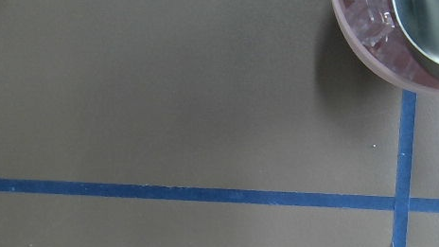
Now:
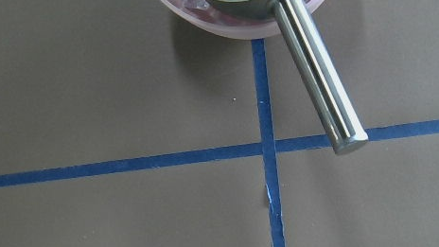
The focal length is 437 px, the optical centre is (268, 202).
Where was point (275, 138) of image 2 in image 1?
[411, 195]
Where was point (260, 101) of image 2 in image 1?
[401, 153]
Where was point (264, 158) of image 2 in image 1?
[395, 214]
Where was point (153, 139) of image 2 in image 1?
[276, 173]
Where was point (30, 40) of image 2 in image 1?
[150, 35]
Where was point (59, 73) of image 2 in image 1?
[178, 80]
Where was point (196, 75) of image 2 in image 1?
[335, 111]
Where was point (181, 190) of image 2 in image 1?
[298, 234]
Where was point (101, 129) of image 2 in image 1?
[219, 152]
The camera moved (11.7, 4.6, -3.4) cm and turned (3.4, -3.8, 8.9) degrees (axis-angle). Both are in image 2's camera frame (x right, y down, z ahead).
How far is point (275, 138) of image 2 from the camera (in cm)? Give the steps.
Match in image 1: (411, 195)
Lens distortion: small
With the camera's turn undone = (411, 195) rotated by (-3.4, 3.8, -8.9) degrees = (443, 196)
Disparity in x = 443 - 275 = 168 px
Pixels from centre = 443 - 268 = 175 px
Depth = (focal length * move right - pixels from centre * move ahead) / disparity = (437 * 11.7 - 175 * (-3.4)) / 168 = (5112.9 - (-595)) / 168 = 5707.9 / 168 = 34.0 cm
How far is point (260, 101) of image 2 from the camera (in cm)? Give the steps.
Match in image 1: (401, 153)
Lens distortion: small
With the camera's turn undone = (401, 153) rotated by (-3.4, 3.8, -8.9) degrees = (425, 156)
Disparity in x = 425 - 260 = 165 px
Pixels from centre = 425 - 268 = 157 px
Depth = (focal length * move right - pixels from centre * move ahead) / disparity = (437 * 11.7 - 157 * (-3.4)) / 165 = (5112.9 - (-533.8)) / 165 = 5646.7 / 165 = 34.2 cm
